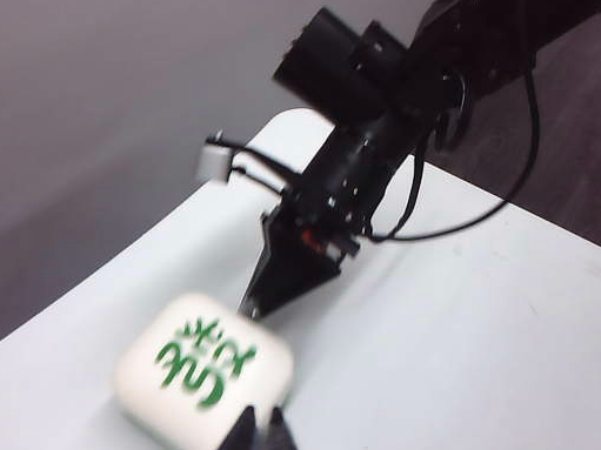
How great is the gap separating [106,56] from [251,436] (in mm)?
821

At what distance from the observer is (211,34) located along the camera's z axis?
96.4cm

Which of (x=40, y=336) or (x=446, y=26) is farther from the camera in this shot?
(x=40, y=336)

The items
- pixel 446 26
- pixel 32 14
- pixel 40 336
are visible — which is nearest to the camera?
pixel 446 26

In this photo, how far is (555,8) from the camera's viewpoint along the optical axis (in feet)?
0.954

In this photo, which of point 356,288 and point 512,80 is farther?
point 356,288

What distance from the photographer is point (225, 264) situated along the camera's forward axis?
1.604 feet

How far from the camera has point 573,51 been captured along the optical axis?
8.020 ft

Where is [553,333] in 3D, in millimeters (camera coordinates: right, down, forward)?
(224, 96, 473)

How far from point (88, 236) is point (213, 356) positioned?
2.351 ft

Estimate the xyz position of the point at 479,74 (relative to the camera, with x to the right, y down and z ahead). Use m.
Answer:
(0.111, -0.093, 0.328)

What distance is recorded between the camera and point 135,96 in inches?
35.17

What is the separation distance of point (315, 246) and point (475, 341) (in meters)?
0.185

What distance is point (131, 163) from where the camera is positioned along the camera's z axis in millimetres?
969

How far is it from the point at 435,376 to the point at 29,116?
64.2 cm

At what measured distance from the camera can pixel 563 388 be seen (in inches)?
17.16

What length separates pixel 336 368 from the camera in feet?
1.402

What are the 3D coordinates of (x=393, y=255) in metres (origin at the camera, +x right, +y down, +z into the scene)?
(0.090, 0.030, 0.517)

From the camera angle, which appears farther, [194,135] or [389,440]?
[194,135]

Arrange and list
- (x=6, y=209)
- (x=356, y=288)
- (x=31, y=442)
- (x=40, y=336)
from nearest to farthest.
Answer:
(x=31, y=442), (x=40, y=336), (x=356, y=288), (x=6, y=209)

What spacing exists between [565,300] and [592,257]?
0.076m

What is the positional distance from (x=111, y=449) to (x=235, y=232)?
8.60 inches

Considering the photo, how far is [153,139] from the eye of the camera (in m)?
0.983
